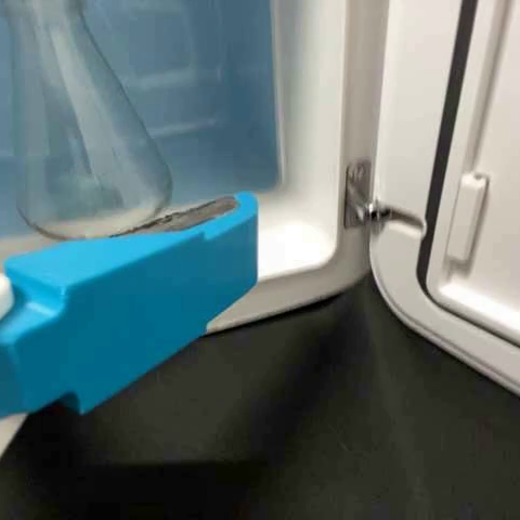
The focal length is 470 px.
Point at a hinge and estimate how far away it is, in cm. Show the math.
Location: (362, 210)
Endpoints: (367, 159), (367, 223)
Apparent size = 223 - 159 = 64 px
True size ≈ 2.9 cm
Depth = focal length * true size / apparent size = 470 * 2.9 / 64 = 21.3 cm
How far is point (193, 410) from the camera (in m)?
0.20
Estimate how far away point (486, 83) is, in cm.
15.5
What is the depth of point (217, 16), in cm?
33.9
